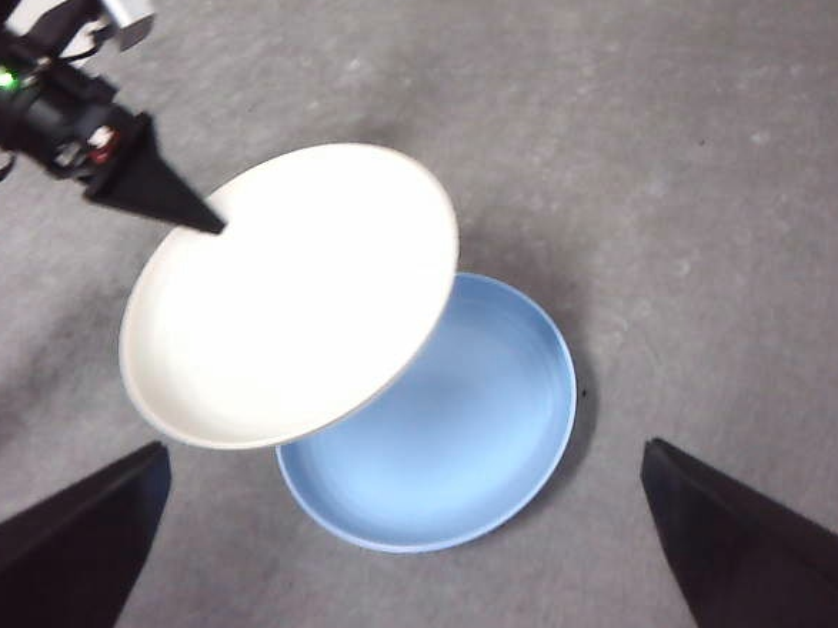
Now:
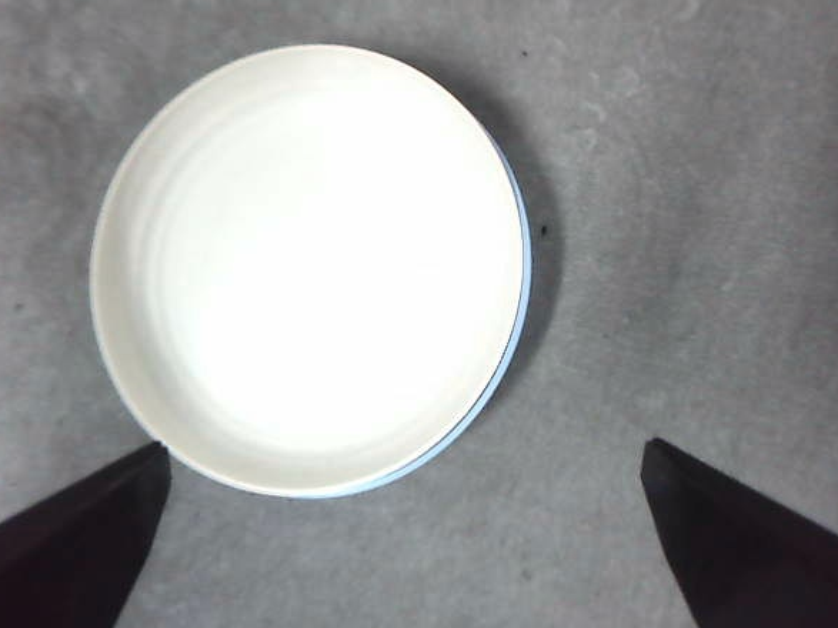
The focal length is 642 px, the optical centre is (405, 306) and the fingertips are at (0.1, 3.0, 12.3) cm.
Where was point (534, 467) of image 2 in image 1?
[573, 560]
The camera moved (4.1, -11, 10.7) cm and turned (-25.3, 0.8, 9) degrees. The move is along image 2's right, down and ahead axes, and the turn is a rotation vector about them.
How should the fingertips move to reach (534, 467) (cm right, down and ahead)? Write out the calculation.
Match in image 1: (573, 560)
Lens distortion: small
Without the rotation = (573, 560) rotated by (25.3, -0.8, -9) degrees = (567, 239)
Parallax in y = 239 − 467 = -228 px
Pixels from centre = 239 − 306 = -67 px
Depth = (focal length × move down − pixels from centre × move ahead) ÷ parallax = (642 × (-11) − (-67) × 10.7) ÷ (-228) = (-7062 − (-716.9)) ÷ (-228) = -6345.1 ÷ (-228) = 27.8 cm
Right of the camera = (x − centre x) × depth ÷ focal length = (534 − 405) × 27.8 ÷ 642 = 5.6 cm
Down from the camera = (y − centre y) × depth ÷ focal length = (467 − 306) × 27.8 ÷ 642 = 7.0 cm
Offset = (right, down, depth) − fingertips = (5.6, 7.0, 27.8) − (0.1, 3.0, 12.3) = (5.5, 4.0, 15.5) cm
If I closed now, would that point be between the fingertips? no
